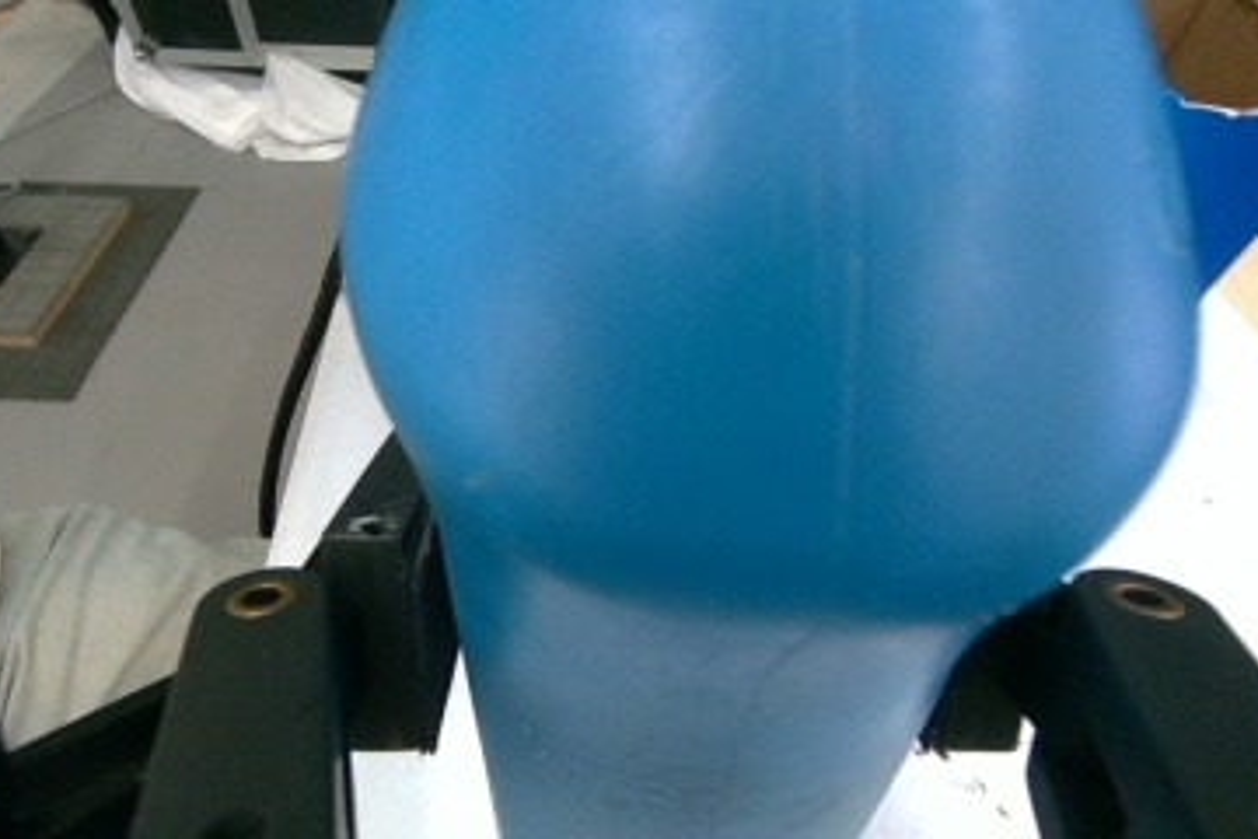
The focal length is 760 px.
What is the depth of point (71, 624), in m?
0.411
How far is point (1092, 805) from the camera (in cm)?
6.3
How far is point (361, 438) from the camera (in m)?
0.346
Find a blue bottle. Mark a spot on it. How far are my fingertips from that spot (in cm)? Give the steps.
Where the fingertips would meet: at (642, 462), depth ≈ 11.2 cm
Blue bottle: at (767, 242), depth ≈ 4.3 cm
Forward = object depth - fingertip depth = 4.3 - 11.2 = -6.9 cm
Right of the fingertips ≈ 0.2 cm
Down from the fingertips ≈ -1.6 cm
Total distance = √(forward² + right² + down²) = √((-6.9)² + 0.2² + (-1.6)²) = 7.1 cm
